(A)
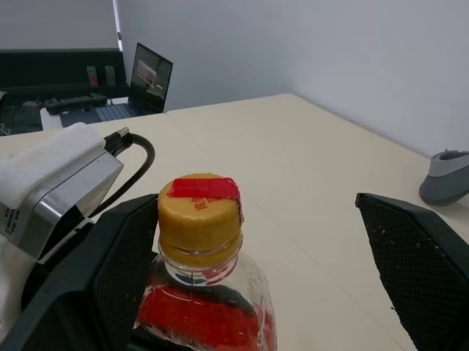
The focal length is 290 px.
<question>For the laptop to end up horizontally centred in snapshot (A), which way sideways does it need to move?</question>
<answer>right</answer>
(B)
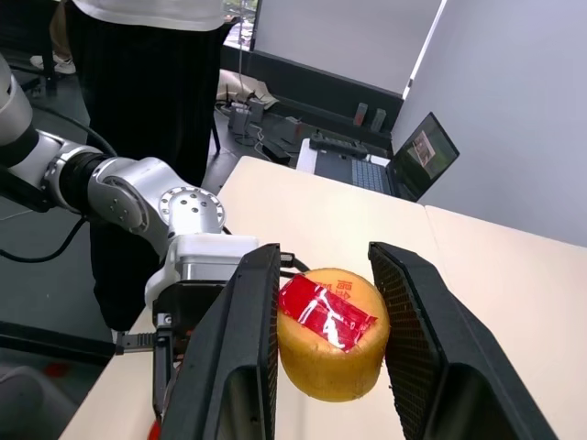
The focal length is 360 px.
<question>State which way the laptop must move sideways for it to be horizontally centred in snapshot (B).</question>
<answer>left</answer>
